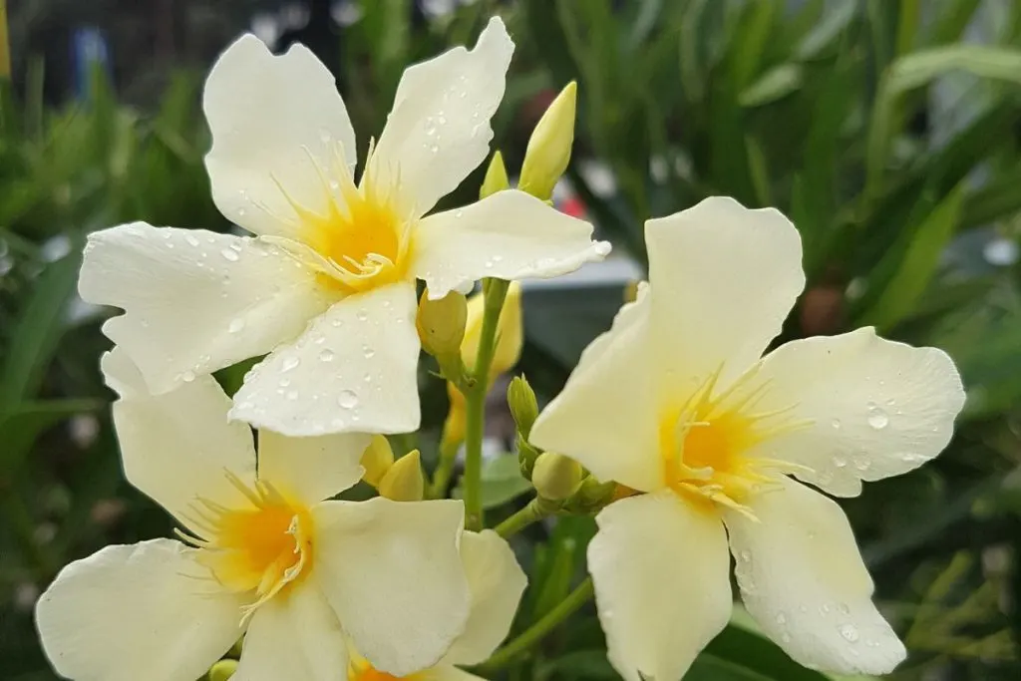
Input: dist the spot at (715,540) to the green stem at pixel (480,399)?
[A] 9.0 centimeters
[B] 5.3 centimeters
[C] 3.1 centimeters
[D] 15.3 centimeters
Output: [C] 3.1 centimeters
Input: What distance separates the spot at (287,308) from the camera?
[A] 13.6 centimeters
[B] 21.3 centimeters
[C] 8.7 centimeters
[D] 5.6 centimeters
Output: [A] 13.6 centimeters
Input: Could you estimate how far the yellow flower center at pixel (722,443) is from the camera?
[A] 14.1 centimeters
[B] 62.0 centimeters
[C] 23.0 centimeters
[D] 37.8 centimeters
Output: [A] 14.1 centimeters
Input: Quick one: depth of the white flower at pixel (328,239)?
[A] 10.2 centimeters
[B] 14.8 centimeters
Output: [B] 14.8 centimeters
